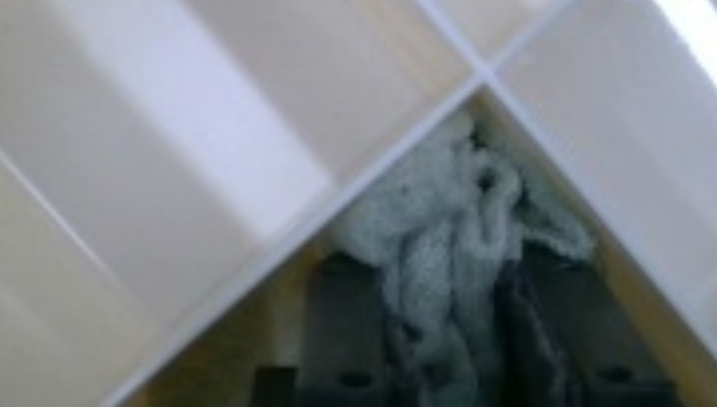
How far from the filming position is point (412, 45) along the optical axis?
0.102 metres

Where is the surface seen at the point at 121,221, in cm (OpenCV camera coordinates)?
(-3.8, 0.3, 13.8)

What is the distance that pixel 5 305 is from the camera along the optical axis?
0.117m

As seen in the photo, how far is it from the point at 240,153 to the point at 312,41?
2.1 centimetres

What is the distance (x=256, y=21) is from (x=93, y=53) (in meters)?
0.026

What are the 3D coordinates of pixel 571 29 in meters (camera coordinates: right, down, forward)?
(0.033, -0.027, 0.135)

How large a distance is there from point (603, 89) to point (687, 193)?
0.070 ft

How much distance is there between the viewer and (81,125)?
0.450 ft

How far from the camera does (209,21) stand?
0.446ft

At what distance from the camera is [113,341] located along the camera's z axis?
13.2 cm

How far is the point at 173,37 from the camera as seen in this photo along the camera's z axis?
0.136 meters

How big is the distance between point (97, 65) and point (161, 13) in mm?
13

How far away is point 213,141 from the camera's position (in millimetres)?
137

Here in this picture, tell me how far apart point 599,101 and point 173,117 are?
6.7 centimetres

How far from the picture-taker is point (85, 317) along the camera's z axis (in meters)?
0.131

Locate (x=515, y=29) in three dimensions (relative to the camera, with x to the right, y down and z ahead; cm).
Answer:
(2.4, -2.6, 13.4)

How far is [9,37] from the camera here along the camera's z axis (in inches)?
5.37

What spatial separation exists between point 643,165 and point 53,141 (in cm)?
9.3
